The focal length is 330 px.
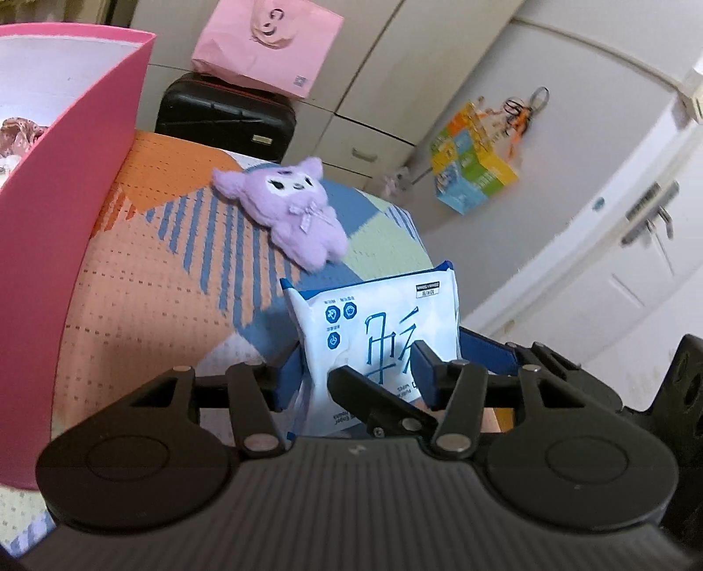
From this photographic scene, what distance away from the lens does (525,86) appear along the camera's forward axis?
74.3 centimetres

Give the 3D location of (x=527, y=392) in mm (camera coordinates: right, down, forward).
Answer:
(47, 33, 76)

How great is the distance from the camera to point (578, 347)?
1.05 metres

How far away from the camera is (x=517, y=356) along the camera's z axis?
0.575ft

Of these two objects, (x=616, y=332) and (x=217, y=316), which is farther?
(x=616, y=332)

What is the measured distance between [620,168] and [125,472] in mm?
782

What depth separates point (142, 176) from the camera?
22.5 cm

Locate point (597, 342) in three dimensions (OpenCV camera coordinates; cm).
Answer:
(99.3, 29.5, 105.4)

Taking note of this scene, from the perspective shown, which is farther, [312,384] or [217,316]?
[217,316]

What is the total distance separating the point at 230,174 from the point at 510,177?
2.279 feet

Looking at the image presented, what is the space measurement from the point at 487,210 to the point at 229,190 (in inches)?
28.65

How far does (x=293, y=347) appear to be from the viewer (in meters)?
0.14

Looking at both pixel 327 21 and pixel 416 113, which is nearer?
pixel 327 21

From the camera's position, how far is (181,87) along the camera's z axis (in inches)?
23.91

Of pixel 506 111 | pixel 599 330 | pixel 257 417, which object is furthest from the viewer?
pixel 599 330

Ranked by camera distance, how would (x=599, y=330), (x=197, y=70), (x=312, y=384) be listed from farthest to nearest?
(x=599, y=330), (x=197, y=70), (x=312, y=384)

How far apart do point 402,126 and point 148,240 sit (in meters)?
1.03

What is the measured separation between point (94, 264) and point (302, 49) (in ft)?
2.42

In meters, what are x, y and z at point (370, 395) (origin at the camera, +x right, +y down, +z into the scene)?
(0.005, 0.044, 0.111)

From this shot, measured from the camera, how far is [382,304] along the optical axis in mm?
159

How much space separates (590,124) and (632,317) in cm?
85.6

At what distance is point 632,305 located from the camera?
87.4 cm

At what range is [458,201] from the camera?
0.81 metres
